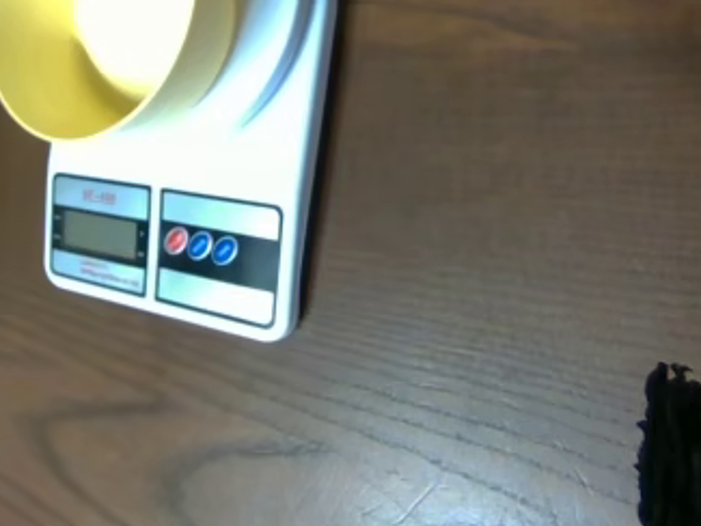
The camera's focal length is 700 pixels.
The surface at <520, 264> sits 0.285 m from the camera.
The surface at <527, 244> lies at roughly 0.284 m from the camera.
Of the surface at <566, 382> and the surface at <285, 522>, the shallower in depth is the surface at <566, 382>.
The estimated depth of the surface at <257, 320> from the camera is 0.313 m.
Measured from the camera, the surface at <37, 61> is 0.305 m away.
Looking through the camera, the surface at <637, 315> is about 0.270 m away.
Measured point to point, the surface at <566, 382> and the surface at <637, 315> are 0.036 m apart.
